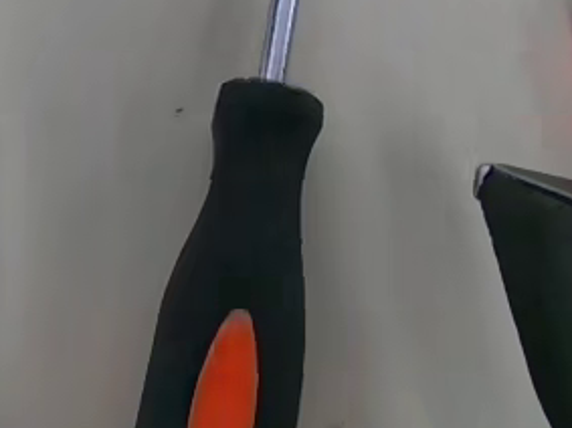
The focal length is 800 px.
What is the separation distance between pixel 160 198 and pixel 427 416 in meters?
0.056

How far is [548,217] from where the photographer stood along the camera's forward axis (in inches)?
3.65

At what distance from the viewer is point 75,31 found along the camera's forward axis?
0.471 feet

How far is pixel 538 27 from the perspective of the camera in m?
0.159

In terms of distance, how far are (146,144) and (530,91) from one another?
72 millimetres

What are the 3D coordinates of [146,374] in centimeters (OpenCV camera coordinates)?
(-2.1, 2.4, 12.0)

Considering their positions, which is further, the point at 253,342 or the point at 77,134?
the point at 77,134

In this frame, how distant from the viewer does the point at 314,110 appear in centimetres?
12.8

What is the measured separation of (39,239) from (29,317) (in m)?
0.014

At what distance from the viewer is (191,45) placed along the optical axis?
0.480 ft

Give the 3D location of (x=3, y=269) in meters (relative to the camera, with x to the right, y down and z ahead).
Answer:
(-0.048, 0.010, 0.131)

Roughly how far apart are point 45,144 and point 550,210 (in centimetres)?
8.5

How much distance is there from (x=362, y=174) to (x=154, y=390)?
0.054 meters

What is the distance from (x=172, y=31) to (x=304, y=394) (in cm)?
6.9

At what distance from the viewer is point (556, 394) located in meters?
0.091

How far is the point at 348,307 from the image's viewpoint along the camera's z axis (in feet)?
0.454

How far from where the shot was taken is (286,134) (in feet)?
0.410

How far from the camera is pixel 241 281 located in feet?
0.388

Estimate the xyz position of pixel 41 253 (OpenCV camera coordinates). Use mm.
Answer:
(-42, 7, 133)
